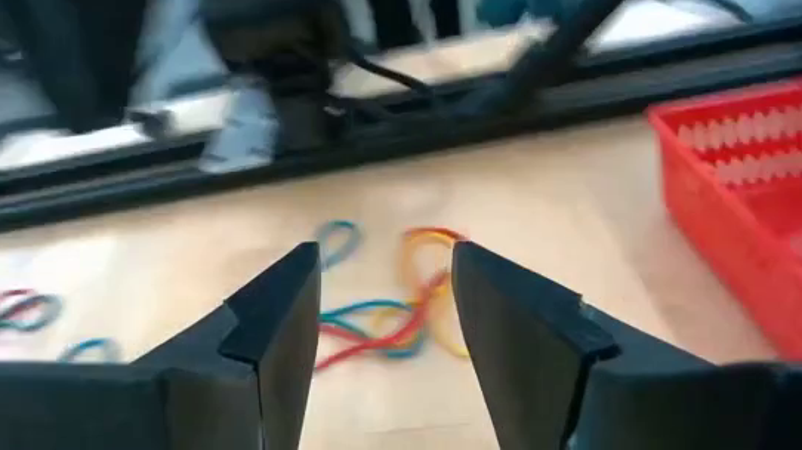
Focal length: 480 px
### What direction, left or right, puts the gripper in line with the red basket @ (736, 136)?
right

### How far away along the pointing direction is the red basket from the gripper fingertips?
14.2 cm

